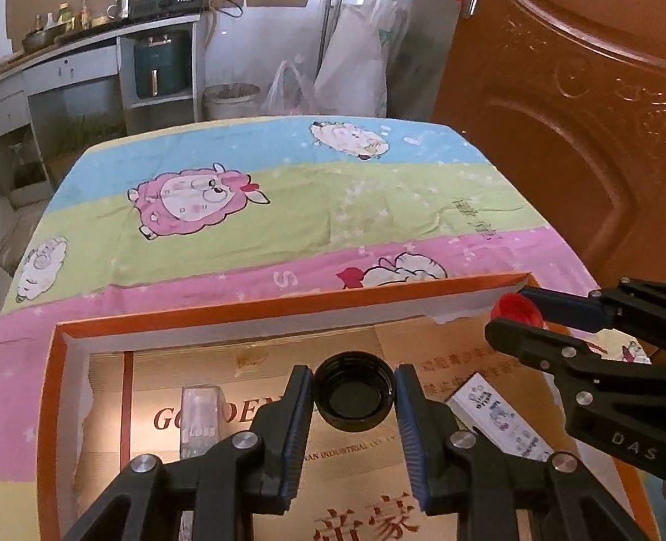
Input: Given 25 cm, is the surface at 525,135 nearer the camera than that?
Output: No
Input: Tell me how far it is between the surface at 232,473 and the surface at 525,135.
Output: ~75.4 cm
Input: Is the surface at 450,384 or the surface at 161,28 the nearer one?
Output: The surface at 450,384
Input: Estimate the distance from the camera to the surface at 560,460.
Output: ~5.9 cm
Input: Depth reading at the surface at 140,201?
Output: ~27.4 cm
